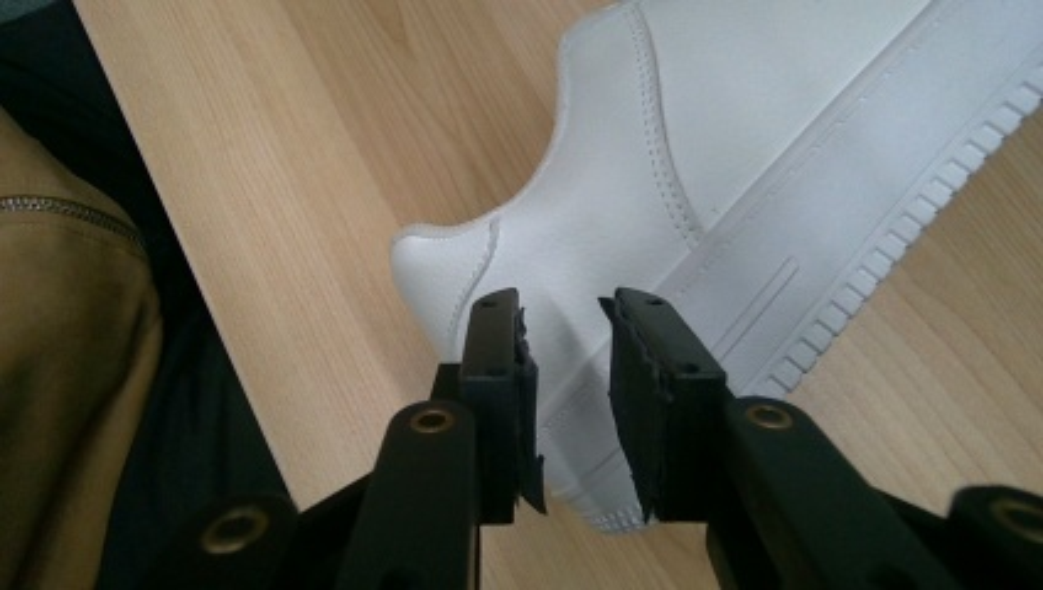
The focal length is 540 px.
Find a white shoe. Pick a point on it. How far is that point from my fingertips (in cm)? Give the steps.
Where the fingertips would meet: pixel (563, 326), depth ≈ 11.2 cm
White shoe: pixel (776, 131), depth ≈ 12.0 cm
Ahead = object depth - fingertip depth = 12.0 - 11.2 = 0.8 cm
Right of the fingertips ≈ 4.9 cm
Down from the fingertips ≈ -4.3 cm
Straight-line distance = √(ahead² + right² + down²) = √(0.8² + 4.9² + (-4.3)²) = 6.6 cm
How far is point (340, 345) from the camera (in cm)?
20.4
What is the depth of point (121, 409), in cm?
25.9
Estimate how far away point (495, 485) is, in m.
0.077
